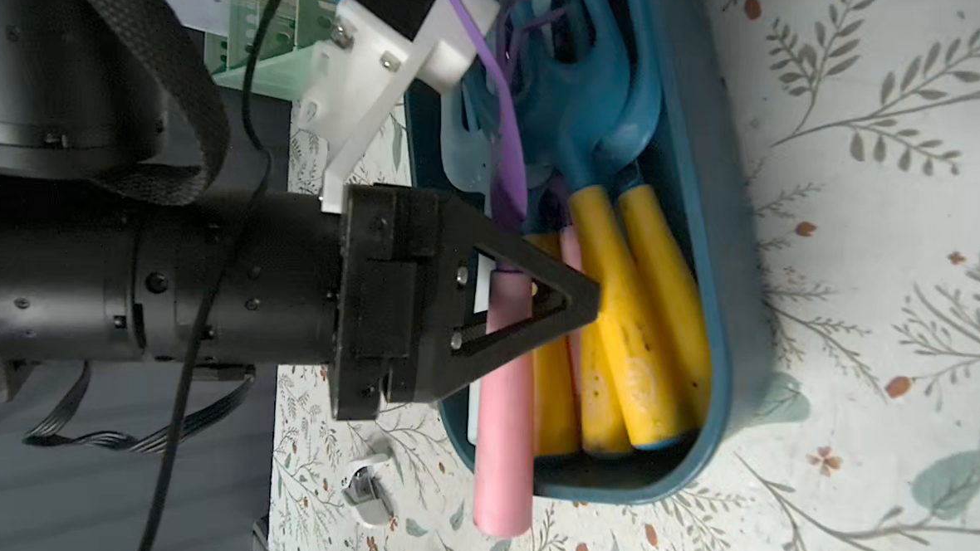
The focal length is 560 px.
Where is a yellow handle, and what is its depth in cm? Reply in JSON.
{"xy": [655, 409], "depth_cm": 21.9}
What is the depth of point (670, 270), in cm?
23.3
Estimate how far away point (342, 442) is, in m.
0.53
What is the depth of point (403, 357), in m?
0.18
